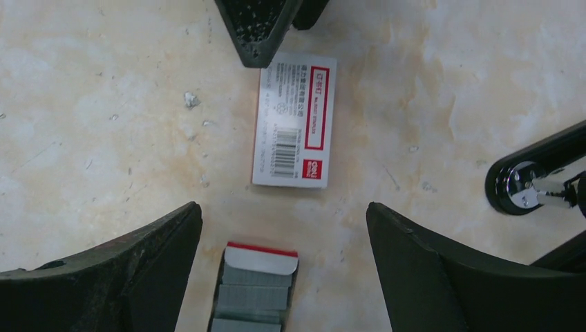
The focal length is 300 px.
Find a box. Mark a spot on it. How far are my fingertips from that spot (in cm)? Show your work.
Where the fingertips would meet: at (285, 209), depth ≈ 14.9 cm
Box: at (298, 79), depth ≈ 15.2 cm
Forward = object depth − fingertip depth = 15.2 − 14.9 = 0.3 cm
Right of the fingertips ≈ 0.6 cm
Down from the fingertips ≈ -6.6 cm
Distance = √(forward² + right² + down²) = √(0.3² + 0.6² + (-6.6)²) = 6.6 cm
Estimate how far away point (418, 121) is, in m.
0.177
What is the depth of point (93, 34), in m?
0.149
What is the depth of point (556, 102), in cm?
19.2
